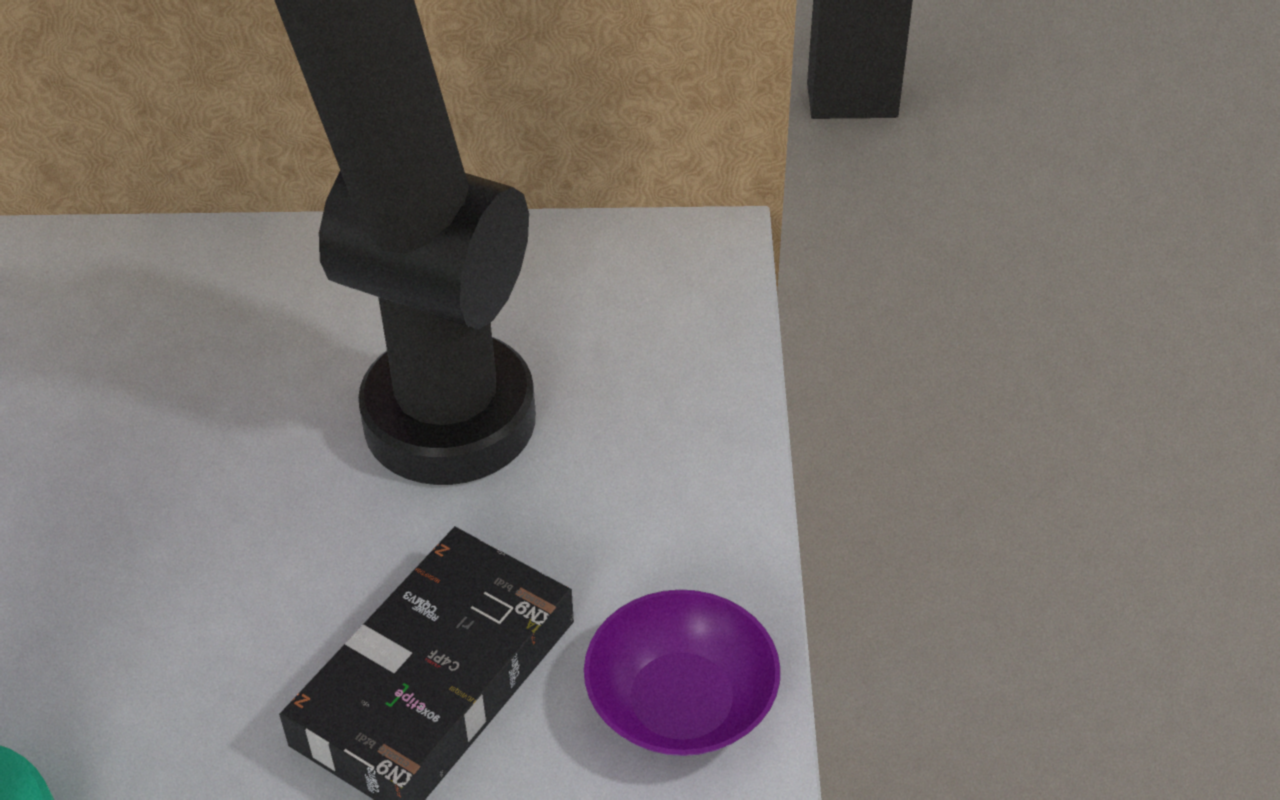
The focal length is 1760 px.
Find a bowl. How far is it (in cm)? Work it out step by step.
Position in the image: (682, 672)
Edge pixels: (584, 672), (780, 672)
Apparent size = 780 - 584 = 196 px
Physical size ≈ 11.0 cm
Depth = focal length × physical size / apparent size = 1760 × 11.0 / 196 = 98.8 cm
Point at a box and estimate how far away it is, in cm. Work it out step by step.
Position in the image: (428, 669)
Edge pixels: (336, 775), (516, 560)
Apparent size = √((516 - 336)² + (775 - 560)²) = 280 px
Physical size ≈ 16.1 cm
Depth = focal length × physical size / apparent size = 1760 × 16.1 / 280 = 101.2 cm
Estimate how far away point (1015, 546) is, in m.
1.92
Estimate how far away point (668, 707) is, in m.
1.00
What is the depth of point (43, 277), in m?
1.26
